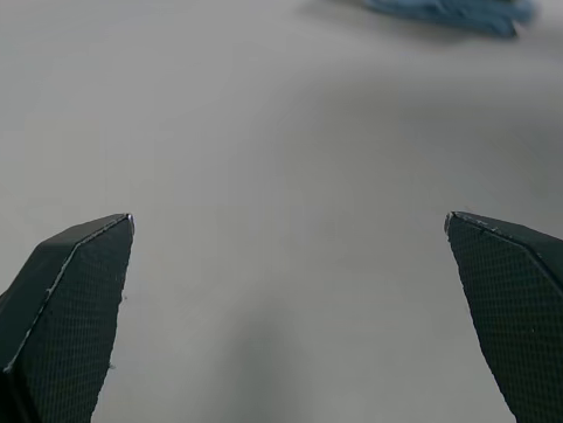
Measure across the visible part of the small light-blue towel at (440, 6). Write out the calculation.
Real span ≈ 15.8 cm
Edge pixels: (365, 2), (534, 12)
Span in pixels = √((534 − 365)² + (12 − 2)²) = 169 px
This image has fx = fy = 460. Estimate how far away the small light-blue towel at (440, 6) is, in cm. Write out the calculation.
Depth = focal length × real span / span in pixels = 460 × 15.8 / 169 = 43.0 cm
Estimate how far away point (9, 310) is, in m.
0.06
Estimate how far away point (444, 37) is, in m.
0.42
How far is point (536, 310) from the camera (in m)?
0.07
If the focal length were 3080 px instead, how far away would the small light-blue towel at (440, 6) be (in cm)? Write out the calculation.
Depth = focal length × real span / span in pixels = 3080 × 15.8 / 169 = 288.0 cm
